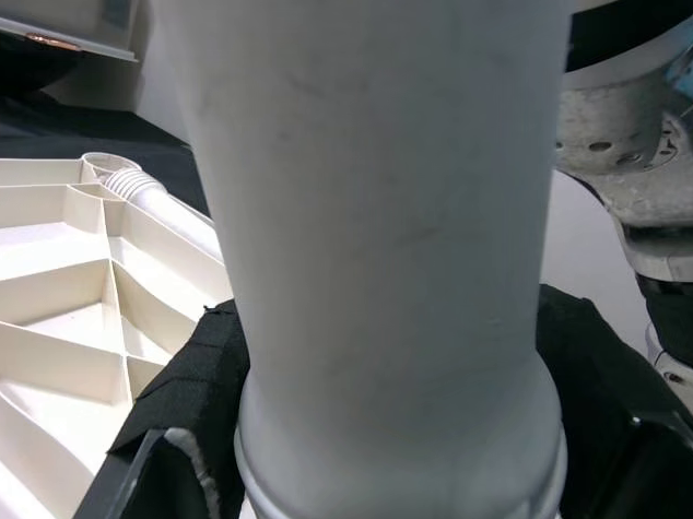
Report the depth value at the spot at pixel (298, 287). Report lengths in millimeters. 52 millimetres
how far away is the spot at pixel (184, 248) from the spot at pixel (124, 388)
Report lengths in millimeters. 150 millimetres
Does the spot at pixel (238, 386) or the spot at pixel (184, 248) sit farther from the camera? the spot at pixel (184, 248)
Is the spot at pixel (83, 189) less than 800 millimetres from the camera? yes
